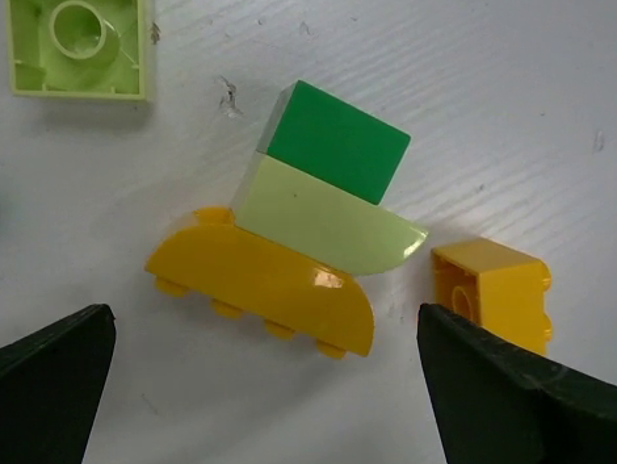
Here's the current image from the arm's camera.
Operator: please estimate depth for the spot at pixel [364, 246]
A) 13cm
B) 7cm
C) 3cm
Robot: A)
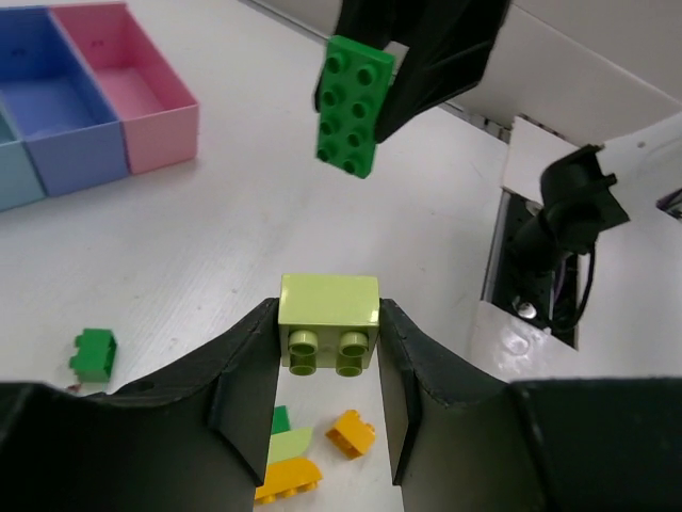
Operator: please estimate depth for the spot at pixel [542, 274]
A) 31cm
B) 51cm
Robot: B)
